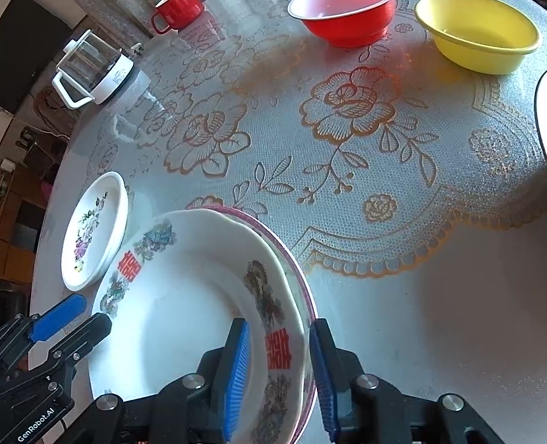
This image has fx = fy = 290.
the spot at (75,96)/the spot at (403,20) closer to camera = spot at (403,20)
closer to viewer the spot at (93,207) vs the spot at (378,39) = spot at (378,39)
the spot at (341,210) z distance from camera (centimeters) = 18.7
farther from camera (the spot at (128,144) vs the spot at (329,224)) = spot at (128,144)
